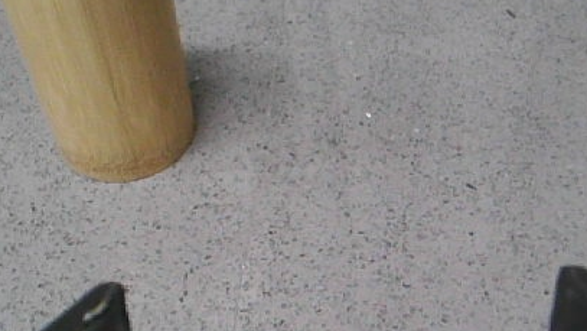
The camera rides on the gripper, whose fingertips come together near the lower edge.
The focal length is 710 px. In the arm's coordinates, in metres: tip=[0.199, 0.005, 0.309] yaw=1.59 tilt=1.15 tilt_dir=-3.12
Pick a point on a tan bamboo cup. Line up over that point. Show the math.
Tan bamboo cup: pixel (98, 35)
Where the gripper would land: below the picture
Gap right in the picture ≈ -0.113 m
Gap up in the picture ≈ 0.203 m
Picture right, in the arm's axes = (cos(yaw), sin(yaw)) = (cos(1.59), sin(1.59)) = (-0.019, 1.000)
Picture up, in the arm's axes = (-sin(yaw), cos(yaw)) = (-1.000, -0.019)
Move = gap right × picture right + gap up × picture up = -0.113 × (-0.019, 1.000) + 0.203 × (-1.000, -0.019) = (-0.201, -0.117) m
New position = tip + move = (0.199, 0.005) + (-0.201, -0.117) = (-0.002, -0.112) m
Length of the move = √((-0.201)² + (-0.117)²) = 0.233 m
Lined up to begin with (within 0.02 m)? 0.233 ≥ 0.02, so no
